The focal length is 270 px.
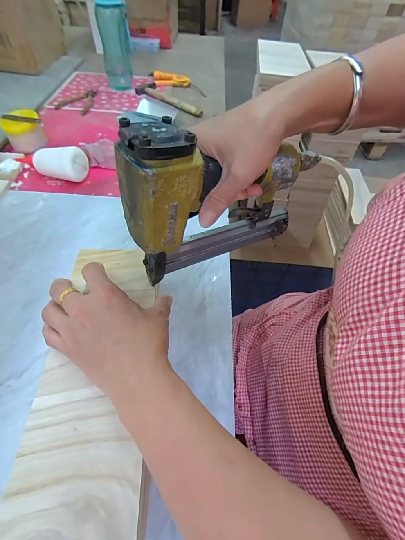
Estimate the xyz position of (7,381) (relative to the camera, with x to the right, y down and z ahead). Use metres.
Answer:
(-0.220, 0.126, 0.307)

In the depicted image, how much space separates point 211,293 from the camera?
394 mm

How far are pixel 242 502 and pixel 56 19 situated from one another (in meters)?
1.39

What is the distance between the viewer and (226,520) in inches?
6.02

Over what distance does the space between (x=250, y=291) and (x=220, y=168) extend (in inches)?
28.63

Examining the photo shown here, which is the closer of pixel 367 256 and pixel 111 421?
pixel 367 256

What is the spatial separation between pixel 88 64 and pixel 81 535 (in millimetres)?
1365

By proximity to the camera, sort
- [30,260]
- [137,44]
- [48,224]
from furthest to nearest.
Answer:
[137,44], [48,224], [30,260]

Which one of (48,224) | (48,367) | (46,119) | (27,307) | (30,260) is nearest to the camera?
(48,367)

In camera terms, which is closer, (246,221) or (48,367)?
(48,367)

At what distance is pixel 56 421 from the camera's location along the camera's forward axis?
23.2cm

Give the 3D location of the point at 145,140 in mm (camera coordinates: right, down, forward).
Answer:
(-39, -88, 185)

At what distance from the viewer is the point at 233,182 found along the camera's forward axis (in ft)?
0.79

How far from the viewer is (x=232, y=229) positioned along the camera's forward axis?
1.105 feet

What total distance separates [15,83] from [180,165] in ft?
3.15

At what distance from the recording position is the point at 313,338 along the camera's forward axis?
34.2cm

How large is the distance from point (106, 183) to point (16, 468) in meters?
0.50

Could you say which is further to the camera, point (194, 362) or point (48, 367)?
point (194, 362)

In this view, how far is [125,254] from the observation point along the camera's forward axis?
1.150 ft

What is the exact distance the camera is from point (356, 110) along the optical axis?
250 mm

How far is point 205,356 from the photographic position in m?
0.34

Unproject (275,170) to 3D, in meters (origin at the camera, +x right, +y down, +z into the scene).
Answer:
(0.076, -0.104, 0.286)
